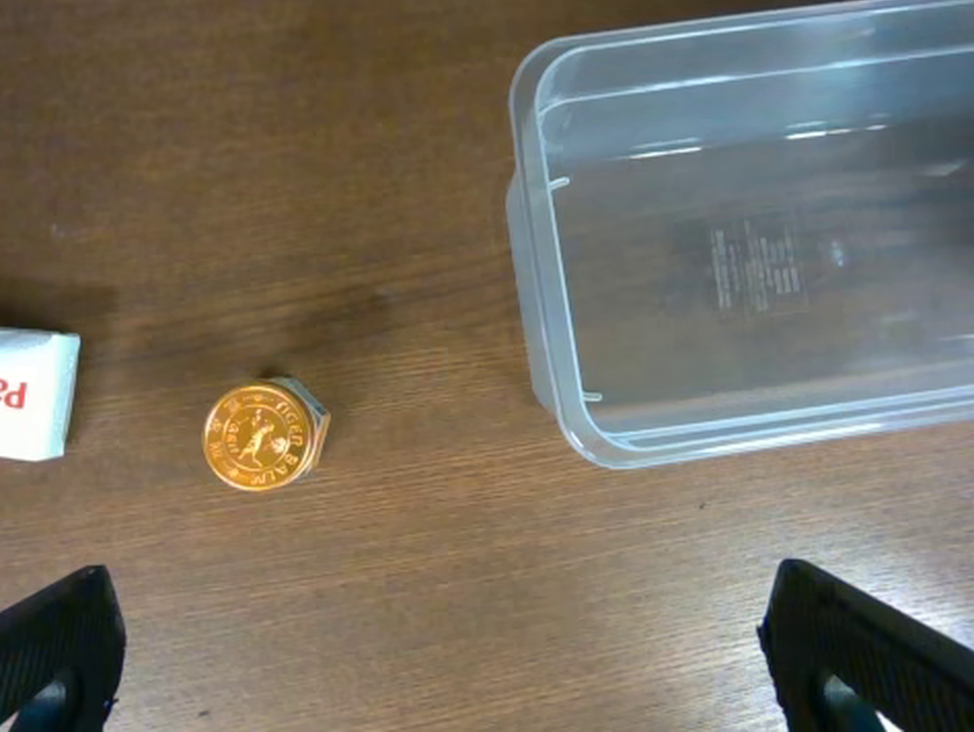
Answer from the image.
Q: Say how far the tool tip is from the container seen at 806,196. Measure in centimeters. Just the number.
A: 29.2
